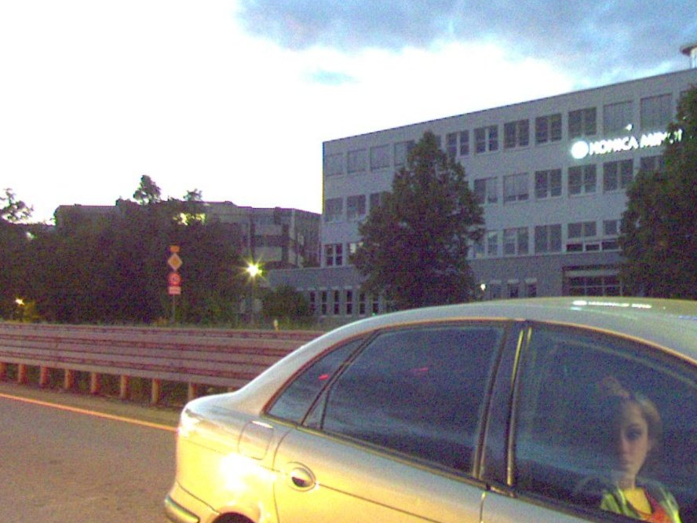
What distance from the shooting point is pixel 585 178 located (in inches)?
1949

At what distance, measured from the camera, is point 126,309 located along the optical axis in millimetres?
66050

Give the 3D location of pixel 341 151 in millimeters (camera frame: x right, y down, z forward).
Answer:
(-295, -8762, 66192)

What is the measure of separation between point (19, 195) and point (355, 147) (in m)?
29.9

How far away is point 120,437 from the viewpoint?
942cm

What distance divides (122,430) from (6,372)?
29.9ft

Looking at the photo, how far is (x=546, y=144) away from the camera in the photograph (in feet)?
170

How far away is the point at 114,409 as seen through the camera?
12.3 m

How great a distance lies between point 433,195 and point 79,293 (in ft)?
143

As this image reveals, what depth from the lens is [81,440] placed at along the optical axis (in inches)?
370

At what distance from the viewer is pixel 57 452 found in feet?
28.4

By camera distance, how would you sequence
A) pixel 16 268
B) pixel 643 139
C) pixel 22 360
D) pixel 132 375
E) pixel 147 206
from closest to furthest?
pixel 132 375 < pixel 22 360 < pixel 643 139 < pixel 16 268 < pixel 147 206

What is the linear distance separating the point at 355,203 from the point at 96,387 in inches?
2021

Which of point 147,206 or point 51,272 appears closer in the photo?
point 147,206

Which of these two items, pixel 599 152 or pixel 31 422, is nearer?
pixel 31 422

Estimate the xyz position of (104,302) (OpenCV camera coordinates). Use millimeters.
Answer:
(-19504, 3392, 68791)

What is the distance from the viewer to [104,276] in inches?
2623

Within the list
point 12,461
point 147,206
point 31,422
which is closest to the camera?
point 12,461

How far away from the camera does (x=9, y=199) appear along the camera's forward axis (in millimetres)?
71363

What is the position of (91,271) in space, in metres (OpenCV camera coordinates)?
(-20.16, 0.87, 67.72)

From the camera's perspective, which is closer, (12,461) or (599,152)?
(12,461)

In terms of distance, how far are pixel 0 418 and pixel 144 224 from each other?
56567mm

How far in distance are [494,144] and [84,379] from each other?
48653 mm
